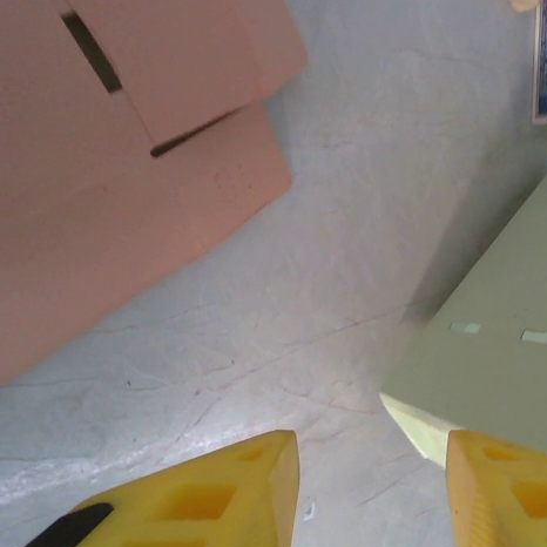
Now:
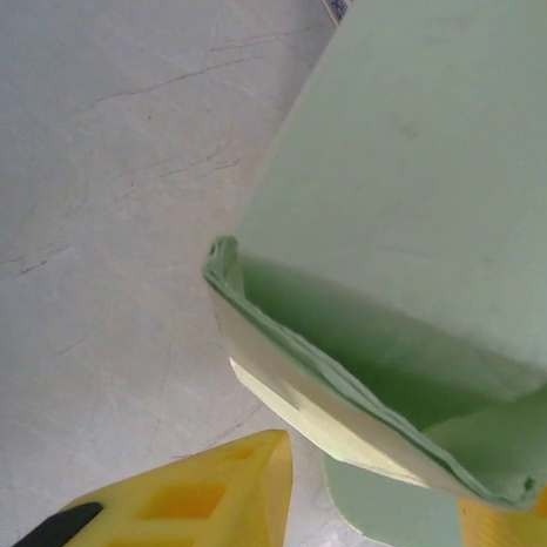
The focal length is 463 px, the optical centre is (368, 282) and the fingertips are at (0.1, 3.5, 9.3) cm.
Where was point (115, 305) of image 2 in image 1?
[358, 198]
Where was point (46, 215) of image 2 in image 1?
[350, 114]
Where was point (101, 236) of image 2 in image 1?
[369, 145]
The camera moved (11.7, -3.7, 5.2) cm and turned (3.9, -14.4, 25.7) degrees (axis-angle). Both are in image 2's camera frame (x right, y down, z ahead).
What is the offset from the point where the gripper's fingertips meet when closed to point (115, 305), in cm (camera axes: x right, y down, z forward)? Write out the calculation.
Match in image 1: (358, 198)
Lens distortion: small
Without the rotation = (358, 198) rotated by (-3.9, 14.4, -25.7) degrees = (443, 215)
Disparity in x = 443 − 115 = 328 px
Pixels from centre = 443 − 368 = 75 px
Depth = (focal length × move right − pixels from centre × move ahead) / disparity = (463 × 11.7 − 75 × 5.2) / 328 = (5417.1 − 390) / 328 = 5027.1 / 328 = 15.3 cm
Right of the camera = (x − centre x) × depth / focal length = (115 − 368) × 15.3 / 463 = -8.4 cm
Down from the camera = (y − centre y) × depth / focal length = (305 − 282) × 15.3 / 463 = 0.8 cm
From the fingertips = (right, down, depth) − fingertips = (-8.4, 0.8, 15.3) − (0.1, 3.5, 9.3) = (-8.5, -2.7, 6.0) cm
Is that point where the fingertips would close? no
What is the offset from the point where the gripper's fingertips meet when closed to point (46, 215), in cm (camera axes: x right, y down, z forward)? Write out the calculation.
Match in image 1: (350, 114)
Lens distortion: small
Without the rotation = (350, 114) rotated by (-3.9, 14.4, -25.7) degrees = (399, 146)
Disparity in x = 399 − 46 = 353 px
Pixels from centre = 399 − 368 = 31 px
Depth = (focal length × move right − pixels from centre × move ahead) / disparity = (463 × 11.7 − 31 × 5.2) / 353 = (5417.1 − 161.2) / 353 = 5255.9 / 353 = 14.9 cm
Right of the camera = (x − centre x) × depth / focal length = (46 − 368) × 14.9 / 463 = -10.4 cm
Down from the camera = (y − centre y) × depth / focal length = (215 − 282) × 14.9 / 463 = -2.2 cm
From the fingertips = (right, down, depth) − fingertips = (-10.4, -2.2, 14.9) − (0.1, 3.5, 9.3) = (-10.5, -5.7, 5.6) cm
Is that point where the fingertips would close? no
